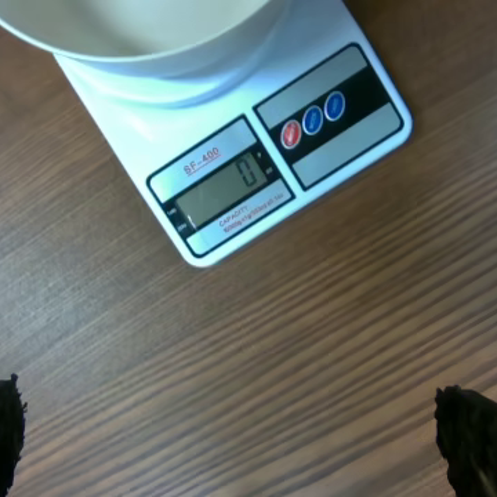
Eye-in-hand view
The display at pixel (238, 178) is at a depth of 25.5 cm.
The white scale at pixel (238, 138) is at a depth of 25.2 cm.
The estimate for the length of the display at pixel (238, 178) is 5.1 cm.
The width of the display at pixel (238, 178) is 2.0 cm.
